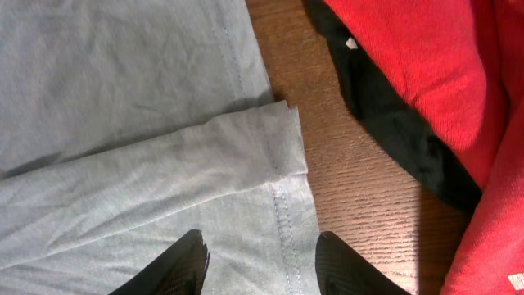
How far is the dark cloth located at 399,129 from the end of the gripper fingers?
Answer: Straight-line range from the fingertips to the dark cloth located at 399,129: 8.7 cm.
Does the grey garment located at 97,210 appear on the left or right relative to the tool tip?
Answer: The side of the gripper that the grey garment located at 97,210 is on is the left.
Advance the TCP 2 cm along its approach direction: would it remain short of the grey garment located at 97,210?
Answer: Yes.
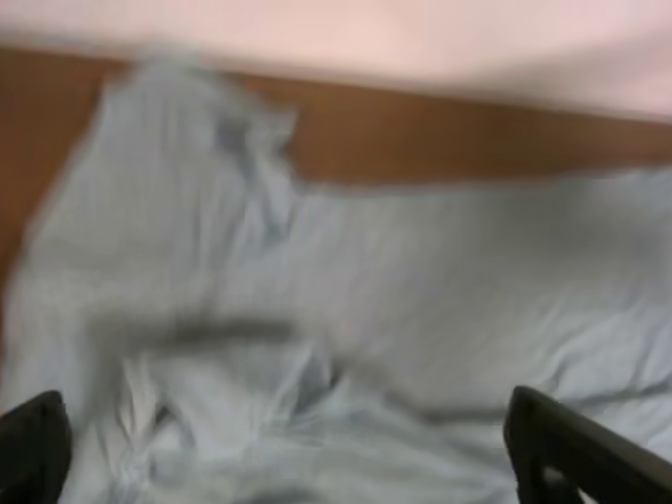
How far is the grey garment located at 475,289 from the end of the gripper fingers?
Answer: Straight-line range from the fingertips to the grey garment located at 475,289: 35.7 cm.
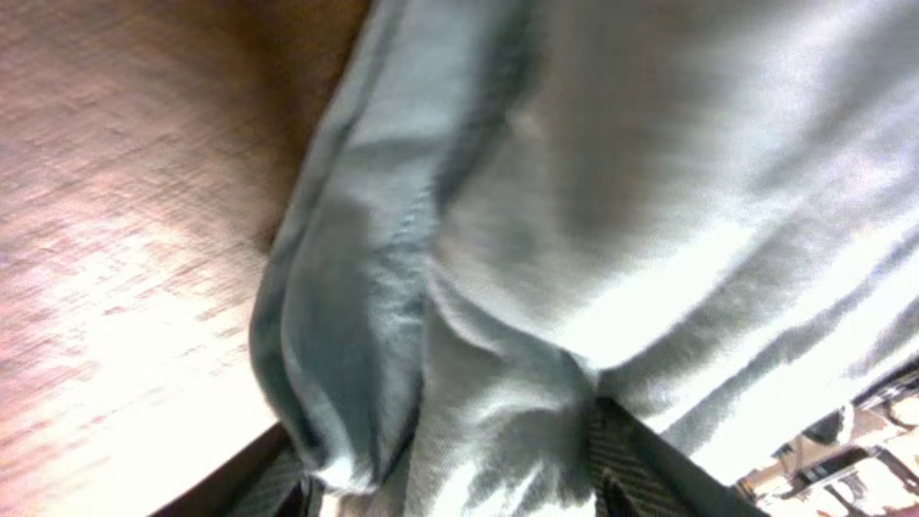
How far is the grey garment located at 605,210 from the end of the gripper fingers?
Answer: Straight-line range from the fingertips to the grey garment located at 605,210: 5.2 cm.
